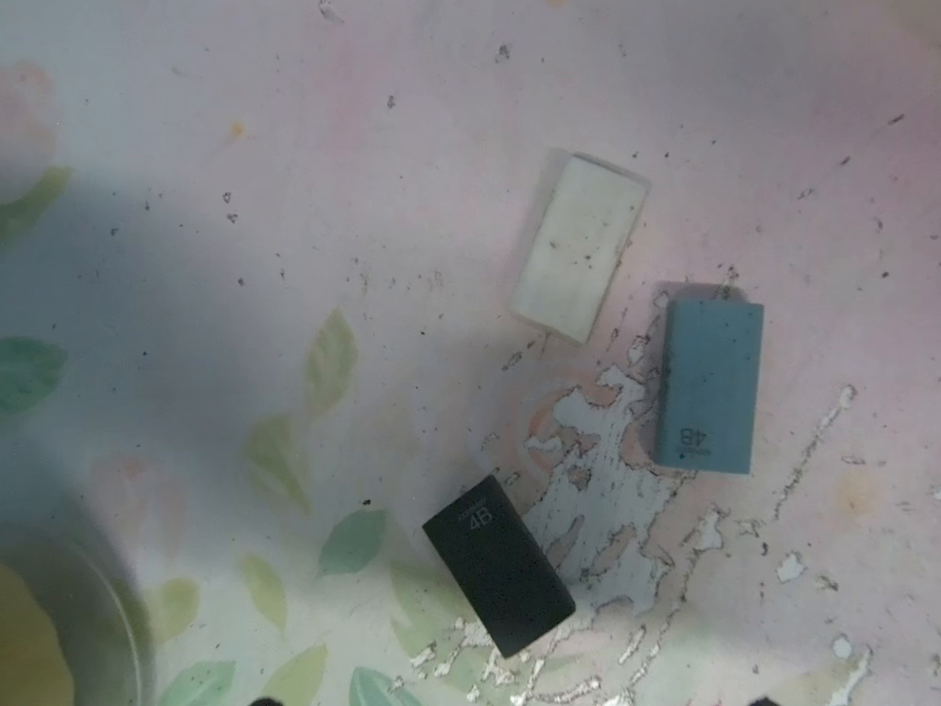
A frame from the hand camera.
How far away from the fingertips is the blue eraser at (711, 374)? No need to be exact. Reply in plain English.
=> I'd put it at 0.09 meters.
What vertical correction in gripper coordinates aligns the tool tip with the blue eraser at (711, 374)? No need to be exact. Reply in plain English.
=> Move 0.04 meters up.
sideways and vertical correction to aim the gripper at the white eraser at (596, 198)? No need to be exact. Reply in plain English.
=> Go 0.02 meters right and 0.08 meters up.
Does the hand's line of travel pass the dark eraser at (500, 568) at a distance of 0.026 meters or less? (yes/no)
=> Yes
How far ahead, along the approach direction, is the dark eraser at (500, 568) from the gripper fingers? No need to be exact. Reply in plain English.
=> About 0.04 meters.
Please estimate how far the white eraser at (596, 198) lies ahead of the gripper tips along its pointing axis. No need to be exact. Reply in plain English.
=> That'd be 0.08 meters.
